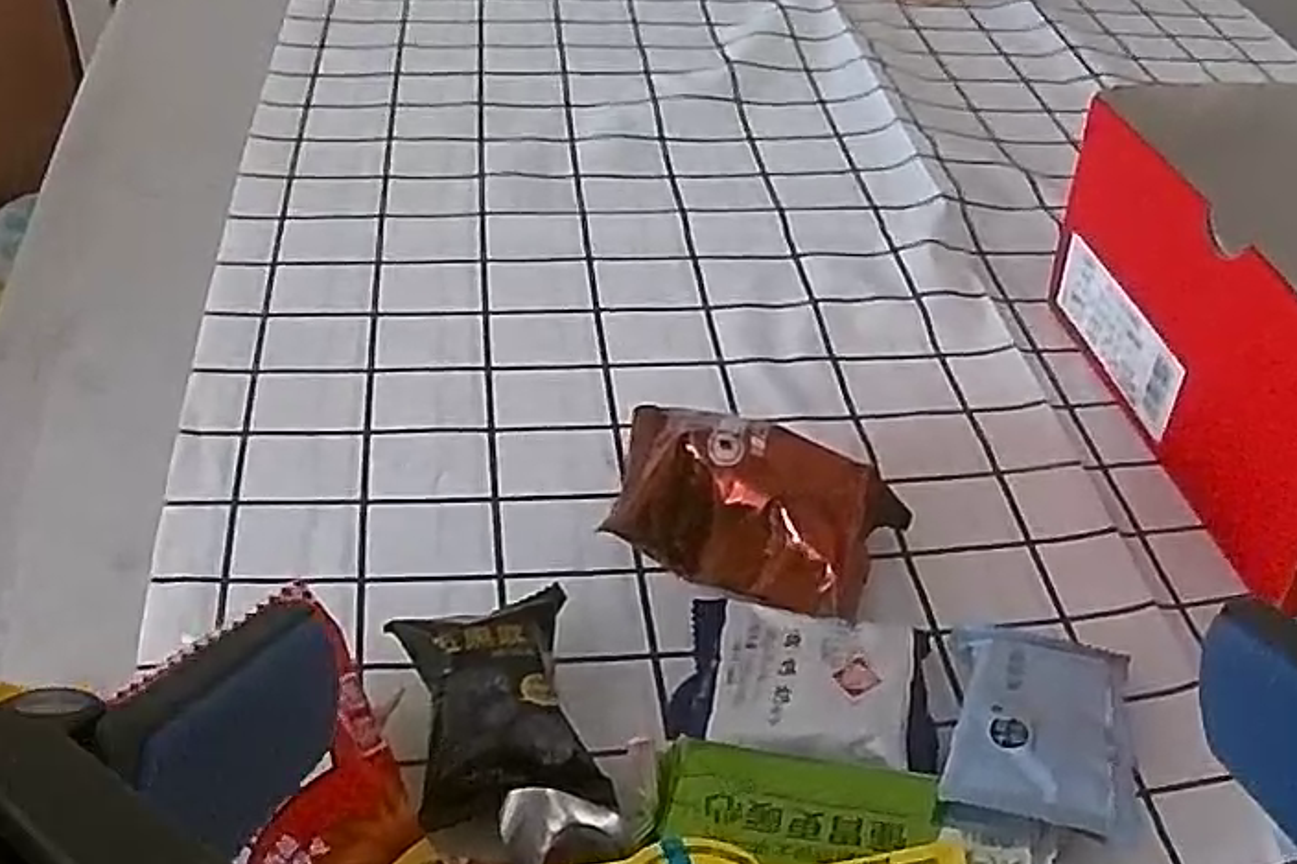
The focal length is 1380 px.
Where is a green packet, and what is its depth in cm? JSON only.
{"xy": [789, 800], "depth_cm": 36.2}
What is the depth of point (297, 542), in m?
0.448
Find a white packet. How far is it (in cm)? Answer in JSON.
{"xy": [811, 680], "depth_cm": 40.4}
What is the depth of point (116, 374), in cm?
50.6
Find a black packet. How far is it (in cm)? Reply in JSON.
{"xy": [494, 717], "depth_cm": 36.7}
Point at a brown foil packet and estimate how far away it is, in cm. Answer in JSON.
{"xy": [752, 505], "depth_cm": 42.3}
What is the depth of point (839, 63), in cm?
79.4
